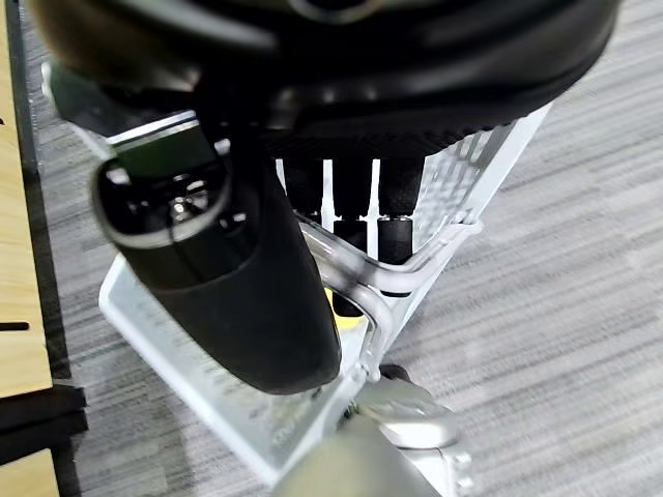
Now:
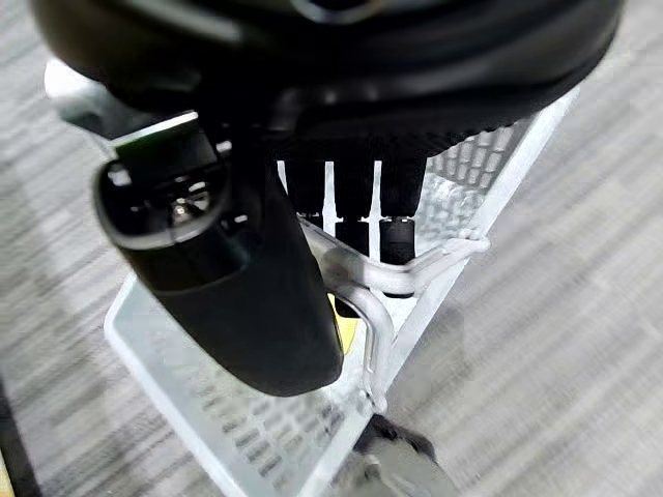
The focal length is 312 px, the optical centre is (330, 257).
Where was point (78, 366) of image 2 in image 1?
hidden
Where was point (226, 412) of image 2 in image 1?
hidden
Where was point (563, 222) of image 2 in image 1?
[619, 192]
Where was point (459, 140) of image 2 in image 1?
on the gripper
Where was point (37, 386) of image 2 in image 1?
[76, 207]
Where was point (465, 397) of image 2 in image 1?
[465, 322]
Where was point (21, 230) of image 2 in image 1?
hidden
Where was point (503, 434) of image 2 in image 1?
[490, 362]
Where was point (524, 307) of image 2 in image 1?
[551, 260]
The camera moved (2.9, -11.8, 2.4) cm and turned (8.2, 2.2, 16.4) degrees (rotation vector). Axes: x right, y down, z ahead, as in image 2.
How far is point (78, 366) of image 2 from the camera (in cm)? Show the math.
Same point in image 1: hidden, so can't triangulate
Depth by eye: about 65.8 cm
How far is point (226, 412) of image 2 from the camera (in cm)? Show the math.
Same point in image 1: hidden, so can't triangulate
Depth by eye: about 27.6 cm
